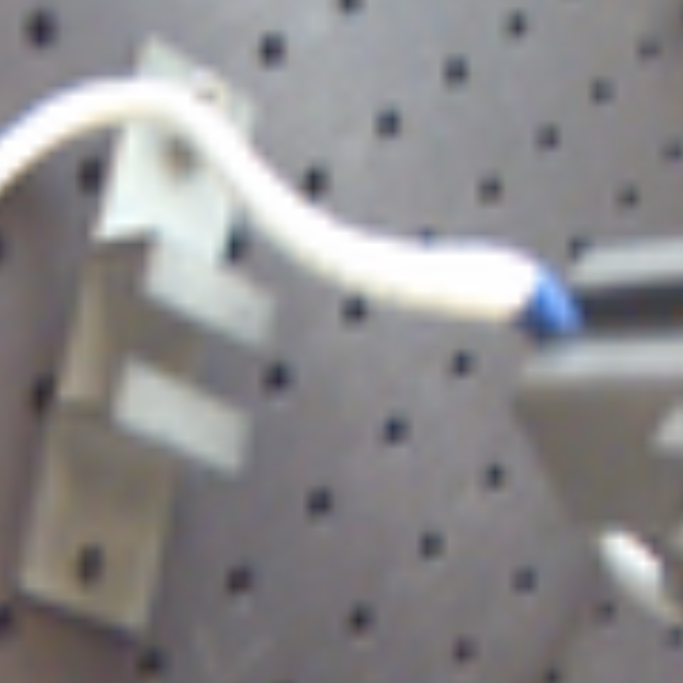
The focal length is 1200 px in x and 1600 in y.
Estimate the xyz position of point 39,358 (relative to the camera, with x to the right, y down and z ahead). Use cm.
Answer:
(-5.8, 0.2, 22.7)

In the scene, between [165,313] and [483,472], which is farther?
[483,472]

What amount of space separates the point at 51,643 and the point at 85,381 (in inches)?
1.57

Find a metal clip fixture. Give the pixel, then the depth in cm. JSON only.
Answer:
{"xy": [142, 358], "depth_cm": 23.0}

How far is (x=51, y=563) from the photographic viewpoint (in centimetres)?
22.4

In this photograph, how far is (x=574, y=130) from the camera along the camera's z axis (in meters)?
0.317

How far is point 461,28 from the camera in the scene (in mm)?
292

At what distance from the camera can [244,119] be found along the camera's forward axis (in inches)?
9.93

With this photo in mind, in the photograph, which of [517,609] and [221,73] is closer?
[221,73]

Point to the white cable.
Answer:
(324, 233)

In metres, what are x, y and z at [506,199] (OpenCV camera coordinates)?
(0.042, -0.027, 0.301)

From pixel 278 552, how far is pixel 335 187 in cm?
6.2

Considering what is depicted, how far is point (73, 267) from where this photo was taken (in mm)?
231

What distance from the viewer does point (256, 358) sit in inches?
10.09

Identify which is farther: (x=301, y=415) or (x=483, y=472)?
(x=483, y=472)

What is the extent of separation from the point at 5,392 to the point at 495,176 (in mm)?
134

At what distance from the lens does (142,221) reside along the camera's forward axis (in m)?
0.235

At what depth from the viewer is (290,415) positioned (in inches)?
10.30

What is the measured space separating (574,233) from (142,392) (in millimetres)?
148
